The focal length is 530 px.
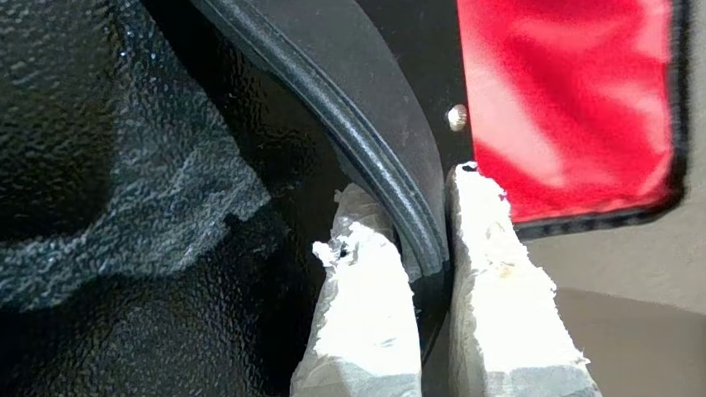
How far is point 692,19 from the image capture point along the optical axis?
23.6 cm

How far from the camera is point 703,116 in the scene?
259mm

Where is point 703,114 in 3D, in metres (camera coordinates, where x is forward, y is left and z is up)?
(0.258, -0.175, 0.042)

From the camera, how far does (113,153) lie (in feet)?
0.342

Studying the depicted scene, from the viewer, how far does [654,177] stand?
0.295m

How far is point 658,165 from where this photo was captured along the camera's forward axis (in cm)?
29.0

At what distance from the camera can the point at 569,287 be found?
1.328 feet

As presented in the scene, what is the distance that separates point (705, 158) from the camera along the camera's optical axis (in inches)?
10.68

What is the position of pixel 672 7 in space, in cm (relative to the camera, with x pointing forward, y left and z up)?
(23.8, -14.6, 8.7)

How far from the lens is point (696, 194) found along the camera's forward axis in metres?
0.288

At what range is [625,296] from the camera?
0.374 meters
